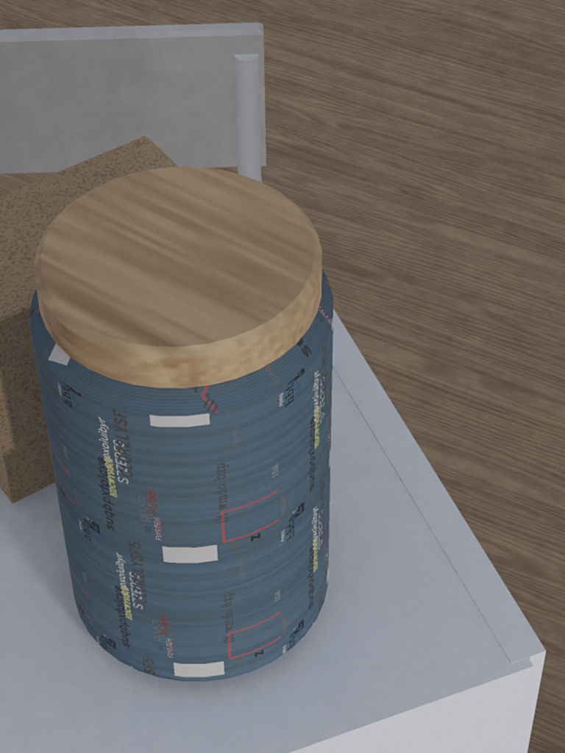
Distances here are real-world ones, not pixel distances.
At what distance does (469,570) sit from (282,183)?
8.072ft

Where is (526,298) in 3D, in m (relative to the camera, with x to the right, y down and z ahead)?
(0.413, -0.131, 2.743)

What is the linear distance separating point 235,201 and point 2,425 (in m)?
0.135

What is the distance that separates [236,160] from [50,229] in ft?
4.931

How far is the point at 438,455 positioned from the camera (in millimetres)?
2494

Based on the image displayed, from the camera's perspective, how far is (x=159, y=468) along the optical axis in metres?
0.435

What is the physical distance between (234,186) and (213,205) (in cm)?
1.0

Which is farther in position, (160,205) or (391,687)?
(391,687)

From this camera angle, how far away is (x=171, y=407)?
0.420m

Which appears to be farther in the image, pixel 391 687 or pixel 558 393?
pixel 558 393

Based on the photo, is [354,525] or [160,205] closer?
[160,205]

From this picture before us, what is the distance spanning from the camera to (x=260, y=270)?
1.410 ft

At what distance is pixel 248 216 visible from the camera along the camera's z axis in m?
0.446

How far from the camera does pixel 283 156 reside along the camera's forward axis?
302.4 cm

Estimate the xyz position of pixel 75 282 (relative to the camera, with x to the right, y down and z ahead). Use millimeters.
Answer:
(-55, -25, 427)

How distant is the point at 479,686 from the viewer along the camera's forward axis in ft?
1.680

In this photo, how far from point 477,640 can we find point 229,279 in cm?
16.6

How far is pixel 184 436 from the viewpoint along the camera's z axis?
1.397ft

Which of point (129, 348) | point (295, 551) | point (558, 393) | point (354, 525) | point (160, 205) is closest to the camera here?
point (129, 348)

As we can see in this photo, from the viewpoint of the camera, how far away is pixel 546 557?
2.353 metres

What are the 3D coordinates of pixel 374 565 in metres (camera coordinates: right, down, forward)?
(0.031, 0.064, 0.546)

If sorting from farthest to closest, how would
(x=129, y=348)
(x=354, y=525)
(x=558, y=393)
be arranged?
1. (x=558, y=393)
2. (x=354, y=525)
3. (x=129, y=348)

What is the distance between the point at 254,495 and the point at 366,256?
2.389 m
